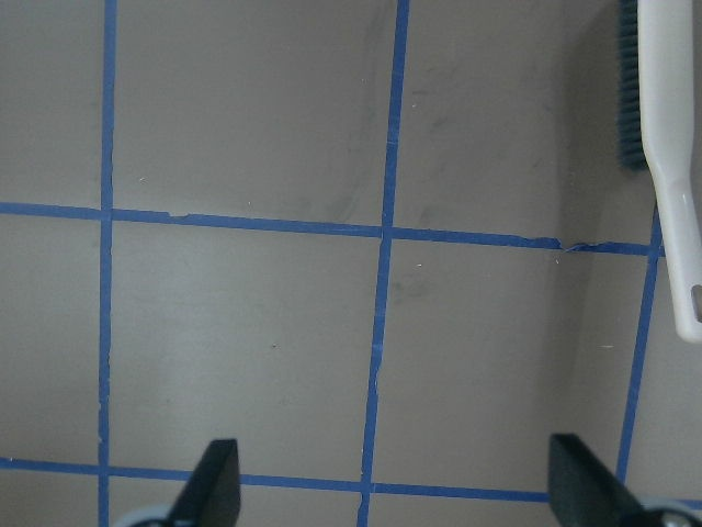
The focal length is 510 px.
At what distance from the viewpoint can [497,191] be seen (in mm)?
441

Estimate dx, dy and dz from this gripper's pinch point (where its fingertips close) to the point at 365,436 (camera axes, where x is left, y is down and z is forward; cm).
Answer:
(0.3, 10.3, 30.9)

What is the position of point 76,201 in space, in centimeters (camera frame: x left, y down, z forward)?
(24.5, -5.1, 44.0)

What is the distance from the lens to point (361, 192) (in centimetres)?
44.0

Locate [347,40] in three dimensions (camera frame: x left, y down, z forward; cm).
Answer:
(0.9, -18.4, 42.3)

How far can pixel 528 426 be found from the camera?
0.468 meters

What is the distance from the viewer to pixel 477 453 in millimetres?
471

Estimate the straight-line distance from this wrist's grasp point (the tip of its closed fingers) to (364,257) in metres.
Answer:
0.295

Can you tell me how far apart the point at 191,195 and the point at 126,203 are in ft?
0.187

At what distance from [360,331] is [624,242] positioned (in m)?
0.247

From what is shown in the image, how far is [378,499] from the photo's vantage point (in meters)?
0.477

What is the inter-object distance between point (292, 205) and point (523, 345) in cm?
24.2

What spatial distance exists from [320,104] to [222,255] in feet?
0.511

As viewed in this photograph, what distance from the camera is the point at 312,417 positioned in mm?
466

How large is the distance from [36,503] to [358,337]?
1.132 feet

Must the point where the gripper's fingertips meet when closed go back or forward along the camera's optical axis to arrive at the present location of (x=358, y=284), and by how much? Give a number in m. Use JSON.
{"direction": "forward", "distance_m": 0.291}

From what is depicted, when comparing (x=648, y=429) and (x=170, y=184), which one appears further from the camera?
(x=648, y=429)

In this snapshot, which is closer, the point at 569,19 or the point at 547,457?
the point at 569,19

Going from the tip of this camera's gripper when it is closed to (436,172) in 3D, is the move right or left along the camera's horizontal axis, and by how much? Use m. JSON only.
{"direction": "right", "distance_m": 0.057}

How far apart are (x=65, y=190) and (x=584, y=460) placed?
0.454 metres

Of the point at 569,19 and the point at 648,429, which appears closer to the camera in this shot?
the point at 569,19

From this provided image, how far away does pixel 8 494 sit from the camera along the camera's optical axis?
0.476m

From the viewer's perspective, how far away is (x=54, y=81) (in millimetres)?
427

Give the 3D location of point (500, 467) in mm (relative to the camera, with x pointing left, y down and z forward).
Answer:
(-134, 193, 473)

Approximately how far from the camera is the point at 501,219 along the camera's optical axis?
1.457 feet
